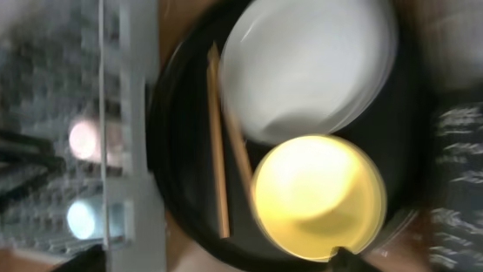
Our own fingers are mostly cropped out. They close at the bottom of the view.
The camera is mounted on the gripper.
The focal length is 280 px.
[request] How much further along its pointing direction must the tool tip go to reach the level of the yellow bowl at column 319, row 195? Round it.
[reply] about 19 cm
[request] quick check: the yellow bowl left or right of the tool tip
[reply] right
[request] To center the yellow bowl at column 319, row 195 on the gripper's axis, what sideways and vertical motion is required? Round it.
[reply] 11 cm right, 10 cm down
